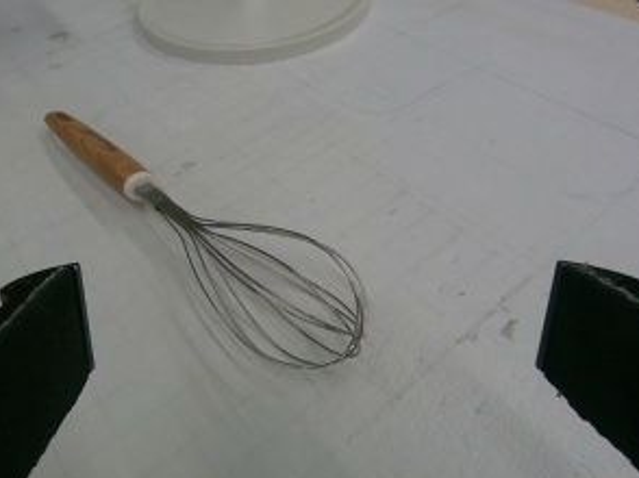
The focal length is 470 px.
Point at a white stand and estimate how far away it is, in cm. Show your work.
Pixel: (214, 31)
Edge pixels: (146, 31), (348, 31)
Span in the image = 348 − 146 = 202 px
Real span ≈ 16.5 cm
Depth = focal length × real span / span in the image = 470 × 16.5 / 202 = 38.4 cm
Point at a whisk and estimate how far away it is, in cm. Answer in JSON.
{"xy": [292, 313], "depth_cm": 21.5}
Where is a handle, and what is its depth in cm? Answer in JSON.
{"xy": [114, 166], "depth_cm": 26.3}
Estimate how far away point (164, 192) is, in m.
0.28
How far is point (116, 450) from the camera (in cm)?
18.4
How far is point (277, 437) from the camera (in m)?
0.18
